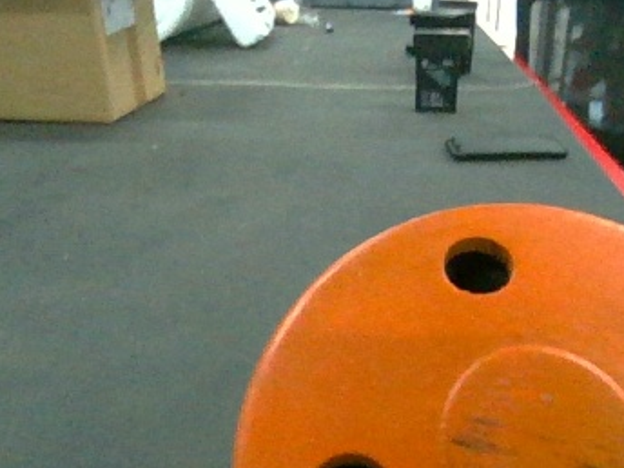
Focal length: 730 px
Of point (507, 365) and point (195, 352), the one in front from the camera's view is point (507, 365).
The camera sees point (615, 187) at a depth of ninety-four centimetres.
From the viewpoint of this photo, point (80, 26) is one hundred twenty-two centimetres away.
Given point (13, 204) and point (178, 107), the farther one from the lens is point (178, 107).
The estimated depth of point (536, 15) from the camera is two hundred one centimetres.
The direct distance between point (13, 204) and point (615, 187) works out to seventy-five centimetres.
